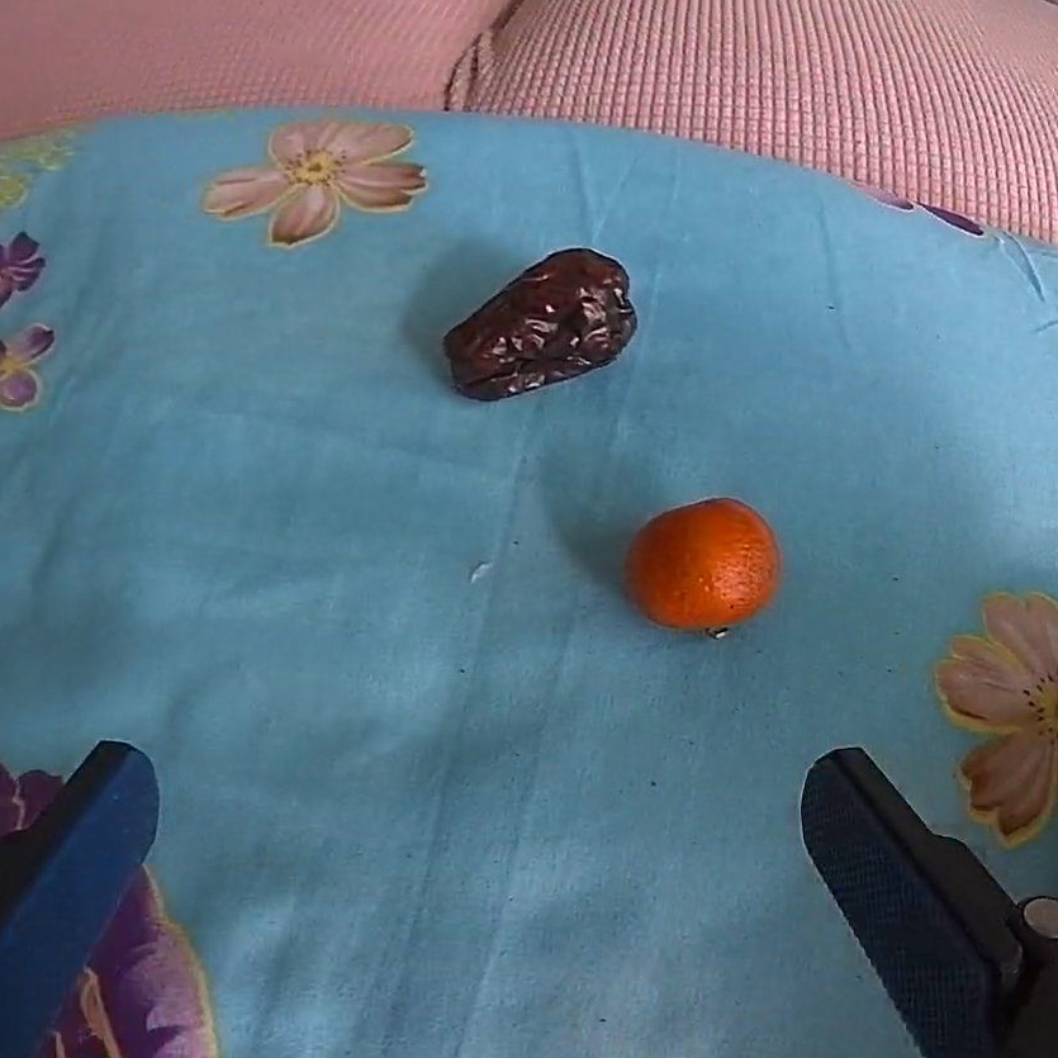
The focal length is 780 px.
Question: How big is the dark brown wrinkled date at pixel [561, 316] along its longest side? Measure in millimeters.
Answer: ~53 millimeters

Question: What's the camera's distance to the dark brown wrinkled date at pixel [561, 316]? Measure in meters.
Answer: ~0.20 meters

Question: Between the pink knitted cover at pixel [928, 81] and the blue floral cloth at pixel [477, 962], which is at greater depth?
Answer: the pink knitted cover

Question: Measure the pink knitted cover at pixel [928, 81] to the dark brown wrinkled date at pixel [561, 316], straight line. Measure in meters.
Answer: ~0.31 meters

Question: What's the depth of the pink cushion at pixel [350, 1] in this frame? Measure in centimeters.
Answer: ~40 centimeters

